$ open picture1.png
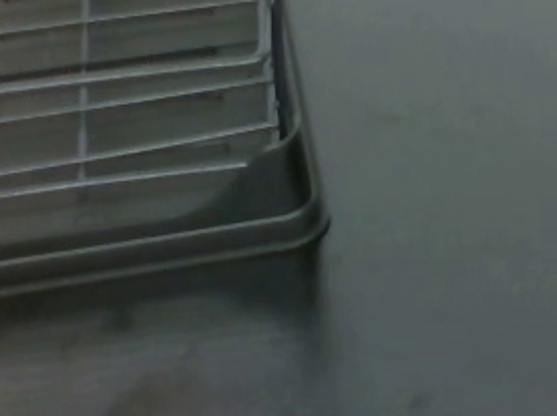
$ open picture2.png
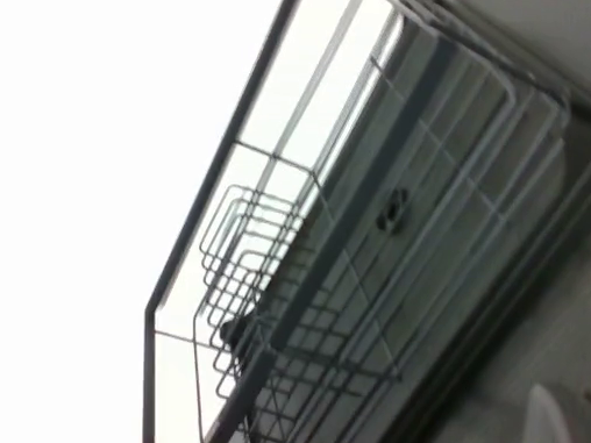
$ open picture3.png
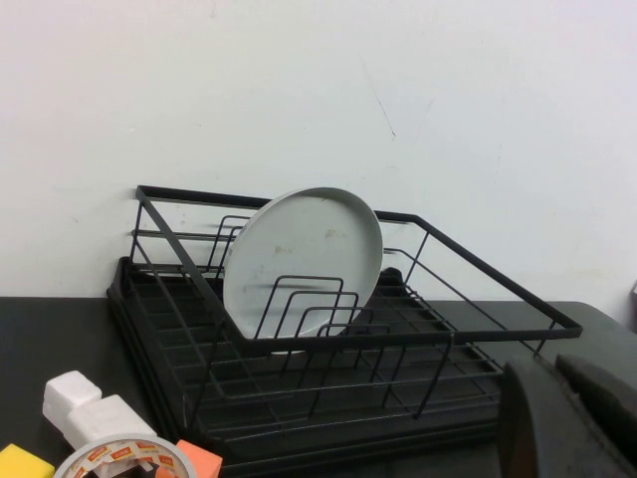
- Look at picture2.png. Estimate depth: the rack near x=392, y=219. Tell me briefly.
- It's about 56.0 cm away.
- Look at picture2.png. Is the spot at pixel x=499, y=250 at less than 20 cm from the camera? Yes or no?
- No.
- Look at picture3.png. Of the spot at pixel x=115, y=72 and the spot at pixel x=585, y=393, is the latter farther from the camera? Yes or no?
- No.
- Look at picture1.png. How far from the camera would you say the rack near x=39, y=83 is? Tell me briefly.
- It's roughly 48.9 cm from the lens.
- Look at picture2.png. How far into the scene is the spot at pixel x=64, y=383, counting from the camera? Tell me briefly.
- Approximately 79.0 cm.
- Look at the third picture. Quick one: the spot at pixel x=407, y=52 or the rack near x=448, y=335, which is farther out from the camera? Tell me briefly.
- Farther: the spot at pixel x=407, y=52
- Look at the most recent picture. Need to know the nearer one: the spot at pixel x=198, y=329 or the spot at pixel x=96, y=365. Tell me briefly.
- The spot at pixel x=96, y=365 is closer.
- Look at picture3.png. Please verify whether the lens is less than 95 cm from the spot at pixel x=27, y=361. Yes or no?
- Yes.
